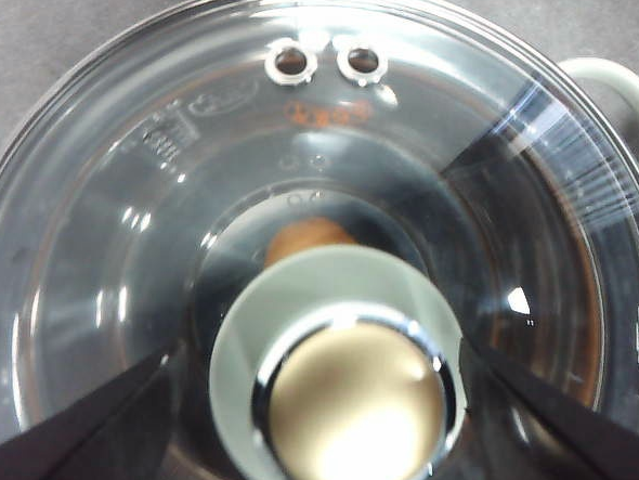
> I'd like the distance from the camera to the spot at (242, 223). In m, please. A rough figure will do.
0.26 m
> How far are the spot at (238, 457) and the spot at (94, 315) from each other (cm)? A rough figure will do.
11 cm
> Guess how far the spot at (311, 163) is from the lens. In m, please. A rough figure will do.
0.25 m
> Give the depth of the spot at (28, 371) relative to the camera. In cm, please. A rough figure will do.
18 cm
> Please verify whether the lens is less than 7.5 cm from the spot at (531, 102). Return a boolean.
false
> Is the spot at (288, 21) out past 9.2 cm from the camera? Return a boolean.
true
